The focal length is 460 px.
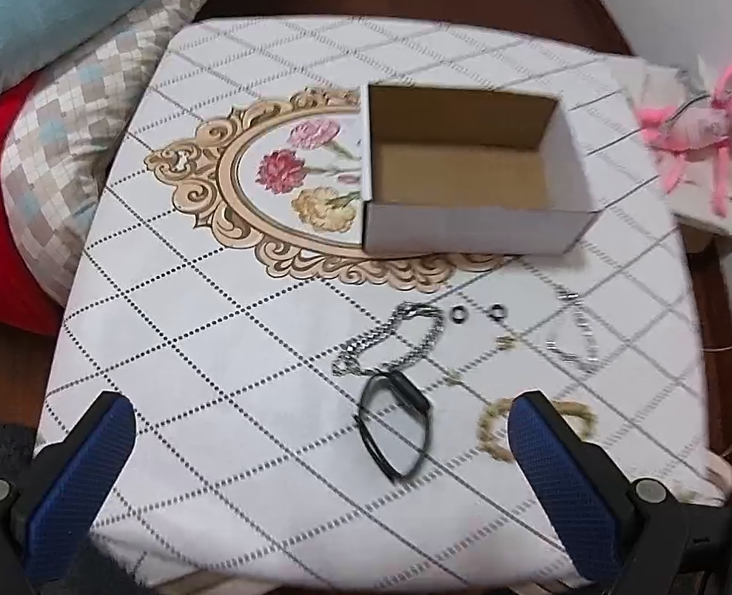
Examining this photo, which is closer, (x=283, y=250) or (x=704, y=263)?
(x=283, y=250)

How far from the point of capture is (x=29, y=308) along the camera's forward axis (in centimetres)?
47.6

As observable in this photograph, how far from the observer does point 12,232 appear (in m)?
0.372

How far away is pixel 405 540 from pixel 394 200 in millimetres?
267

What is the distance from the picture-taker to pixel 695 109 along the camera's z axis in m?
0.690

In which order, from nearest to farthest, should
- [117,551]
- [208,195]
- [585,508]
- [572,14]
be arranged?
[585,508] → [117,551] → [208,195] → [572,14]

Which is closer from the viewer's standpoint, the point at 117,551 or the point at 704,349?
the point at 117,551

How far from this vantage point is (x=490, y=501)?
29.4 centimetres

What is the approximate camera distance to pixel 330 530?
0.282m

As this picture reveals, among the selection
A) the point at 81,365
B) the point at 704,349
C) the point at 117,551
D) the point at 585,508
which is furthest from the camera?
the point at 704,349

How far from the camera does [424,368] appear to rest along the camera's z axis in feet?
1.076

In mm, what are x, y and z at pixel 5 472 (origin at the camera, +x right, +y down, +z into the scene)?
(-279, 148, 256)

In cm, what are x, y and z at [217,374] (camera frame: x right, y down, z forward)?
(-10.7, 5.8, 31.8)

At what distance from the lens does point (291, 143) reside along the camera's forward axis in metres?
0.397

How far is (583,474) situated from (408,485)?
0.776 ft

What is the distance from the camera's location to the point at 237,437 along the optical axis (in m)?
0.302

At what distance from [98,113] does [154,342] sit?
28.8 cm

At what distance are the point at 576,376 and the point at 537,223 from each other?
0.124 meters

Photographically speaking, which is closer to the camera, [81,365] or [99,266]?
[81,365]

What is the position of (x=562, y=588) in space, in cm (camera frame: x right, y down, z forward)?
(19.1, 27.4, 33.3)

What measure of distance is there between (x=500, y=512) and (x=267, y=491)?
0.542 ft

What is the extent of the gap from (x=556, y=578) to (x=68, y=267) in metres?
0.538

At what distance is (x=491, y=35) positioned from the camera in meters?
0.475
